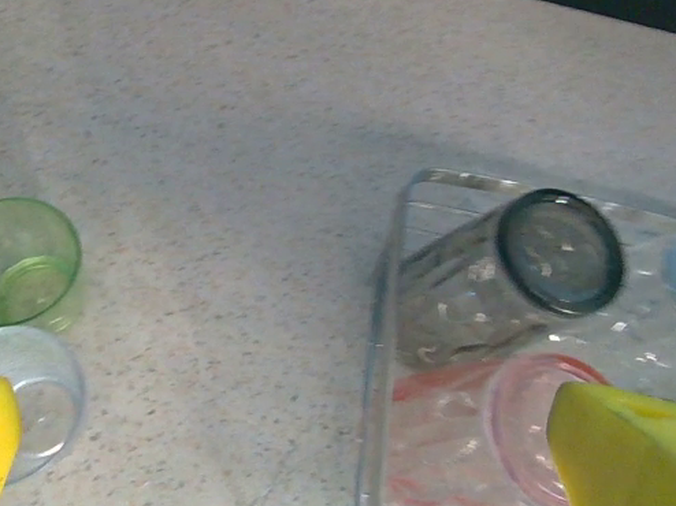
Relative to my gripper, is the green cup at (7, 263) on the left or the right?
=> Left
Along the approach vector, what's the offset from the TCP to the green cup at (7, 263)? Roughly is fine. Spell it out.
=> Twenty-three centimetres
